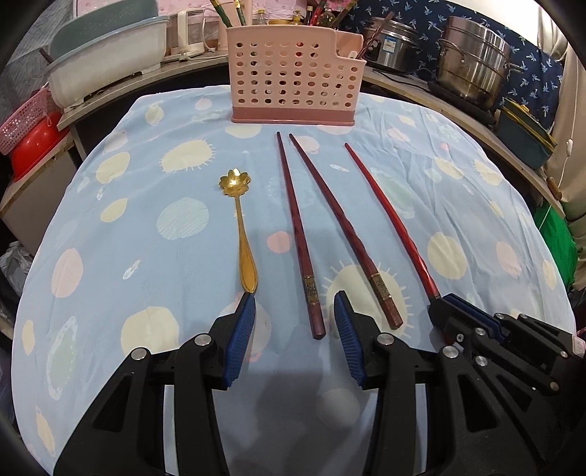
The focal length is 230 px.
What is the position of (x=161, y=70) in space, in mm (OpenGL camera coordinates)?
(-374, 474, -422)

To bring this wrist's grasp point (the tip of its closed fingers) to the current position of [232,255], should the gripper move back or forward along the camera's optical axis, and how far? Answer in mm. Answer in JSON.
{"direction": "forward", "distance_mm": 24}

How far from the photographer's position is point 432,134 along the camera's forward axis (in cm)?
31.1

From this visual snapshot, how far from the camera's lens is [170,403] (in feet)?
0.28

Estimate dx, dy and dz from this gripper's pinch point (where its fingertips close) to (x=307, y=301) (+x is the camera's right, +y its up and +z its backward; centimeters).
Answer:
(0.9, -0.4, -0.4)

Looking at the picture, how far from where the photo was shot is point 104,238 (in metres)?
0.15

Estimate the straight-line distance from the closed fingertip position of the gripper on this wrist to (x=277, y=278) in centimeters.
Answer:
2.0

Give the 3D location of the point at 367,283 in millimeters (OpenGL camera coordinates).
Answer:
(50, -31, -146)

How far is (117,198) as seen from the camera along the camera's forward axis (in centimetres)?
17.8

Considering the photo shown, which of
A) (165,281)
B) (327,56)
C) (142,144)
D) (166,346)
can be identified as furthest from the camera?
(142,144)

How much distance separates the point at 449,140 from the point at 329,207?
0.32 m

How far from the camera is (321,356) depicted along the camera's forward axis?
4.53 inches

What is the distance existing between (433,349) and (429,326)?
0.02 meters

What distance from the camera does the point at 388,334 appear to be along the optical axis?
0.08 m

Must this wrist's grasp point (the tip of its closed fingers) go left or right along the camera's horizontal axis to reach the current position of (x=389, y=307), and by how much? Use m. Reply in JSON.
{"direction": "right", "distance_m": 0.062}

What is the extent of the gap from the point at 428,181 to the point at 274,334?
0.23m

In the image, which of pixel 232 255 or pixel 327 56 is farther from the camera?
pixel 327 56

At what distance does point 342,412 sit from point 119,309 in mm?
156

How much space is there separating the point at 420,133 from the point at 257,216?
0.32 meters

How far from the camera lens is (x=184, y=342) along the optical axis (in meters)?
0.11

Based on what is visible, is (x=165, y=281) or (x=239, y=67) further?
(x=239, y=67)

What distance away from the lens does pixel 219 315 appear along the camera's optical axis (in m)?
0.13

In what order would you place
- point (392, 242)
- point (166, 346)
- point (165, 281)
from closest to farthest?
point (166, 346) → point (165, 281) → point (392, 242)

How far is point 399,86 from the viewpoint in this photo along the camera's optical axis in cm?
51.6

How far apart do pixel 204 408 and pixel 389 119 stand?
1.393 feet

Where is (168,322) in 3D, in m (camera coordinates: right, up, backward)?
(-0.078, -0.053, -0.118)
